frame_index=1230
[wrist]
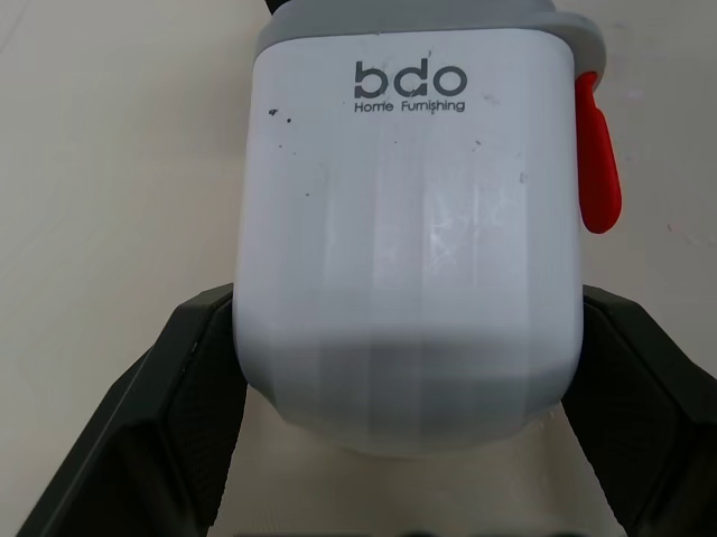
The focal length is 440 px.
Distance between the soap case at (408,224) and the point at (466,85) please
That's roughly 0.026 metres.
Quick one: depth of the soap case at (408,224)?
Looks like 0.070 metres.
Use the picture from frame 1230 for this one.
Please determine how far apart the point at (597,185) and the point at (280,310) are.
Roughly 0.064 metres in a straight line.
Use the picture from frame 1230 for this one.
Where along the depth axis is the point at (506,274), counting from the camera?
The camera is 0.067 metres from the point at (506,274).
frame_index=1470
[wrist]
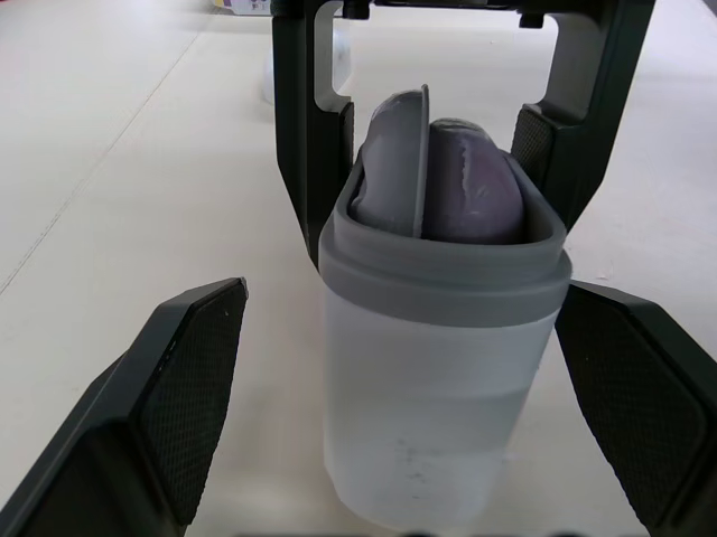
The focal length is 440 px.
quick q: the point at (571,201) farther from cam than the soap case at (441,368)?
yes
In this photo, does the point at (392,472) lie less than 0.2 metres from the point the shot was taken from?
yes
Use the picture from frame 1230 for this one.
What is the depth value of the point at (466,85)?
The point at (466,85) sits about 0.074 metres away.
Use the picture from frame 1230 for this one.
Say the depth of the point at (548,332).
Roughly 0.067 metres.
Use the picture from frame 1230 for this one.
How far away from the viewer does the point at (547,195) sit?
Roughly 0.071 metres from the viewpoint.
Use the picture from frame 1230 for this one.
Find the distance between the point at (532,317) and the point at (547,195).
Looks like 0.020 metres.
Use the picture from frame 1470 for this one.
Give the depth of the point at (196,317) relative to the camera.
About 0.074 metres.
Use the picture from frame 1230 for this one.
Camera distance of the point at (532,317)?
I'd estimate 0.067 metres.
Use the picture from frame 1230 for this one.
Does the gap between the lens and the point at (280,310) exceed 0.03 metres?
yes
